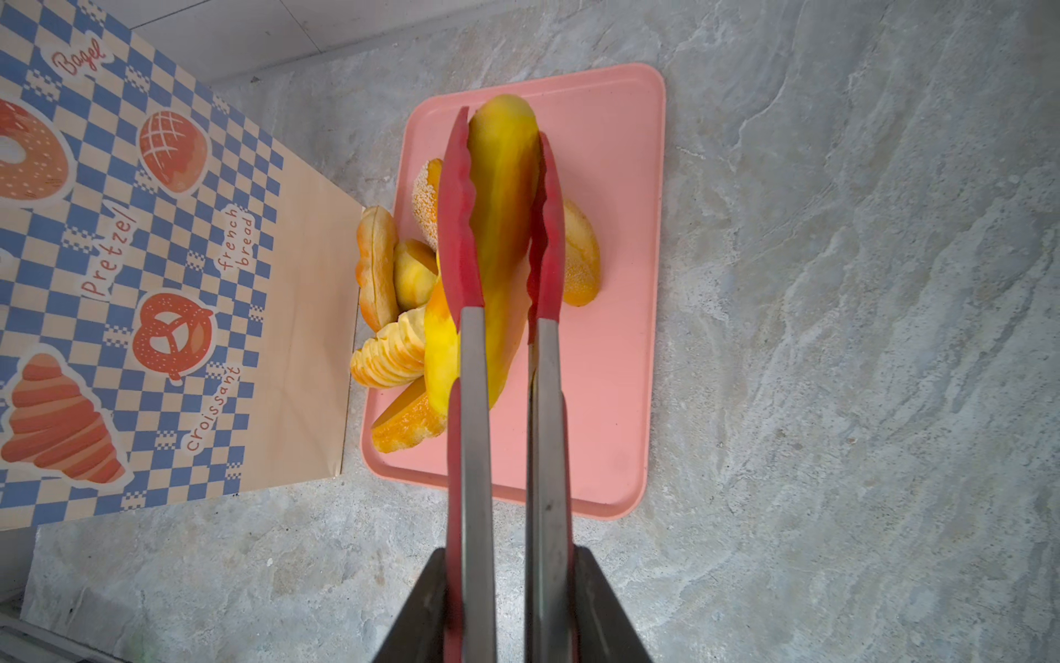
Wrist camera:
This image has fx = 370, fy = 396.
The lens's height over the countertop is 33 cm.
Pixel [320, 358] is 5 cm above the countertop.
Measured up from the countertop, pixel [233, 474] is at 12 cm.
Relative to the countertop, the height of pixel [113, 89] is 21 cm.
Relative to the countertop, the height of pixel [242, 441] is 12 cm.
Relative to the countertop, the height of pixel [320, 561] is 0 cm.
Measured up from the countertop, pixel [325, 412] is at 4 cm.
